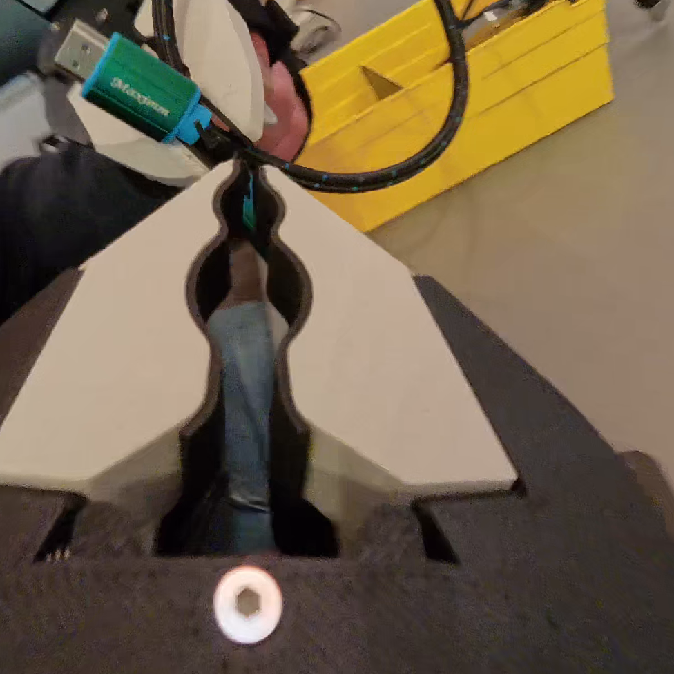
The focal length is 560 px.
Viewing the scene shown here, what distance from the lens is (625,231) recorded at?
1.189 ft

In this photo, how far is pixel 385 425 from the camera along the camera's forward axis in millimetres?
76

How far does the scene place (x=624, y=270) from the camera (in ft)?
1.13

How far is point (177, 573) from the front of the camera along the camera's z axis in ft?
0.18

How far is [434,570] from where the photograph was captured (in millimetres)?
60

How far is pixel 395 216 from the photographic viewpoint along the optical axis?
479 millimetres

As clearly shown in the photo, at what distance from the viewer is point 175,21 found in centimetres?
16.3

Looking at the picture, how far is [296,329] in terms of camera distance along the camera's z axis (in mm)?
86
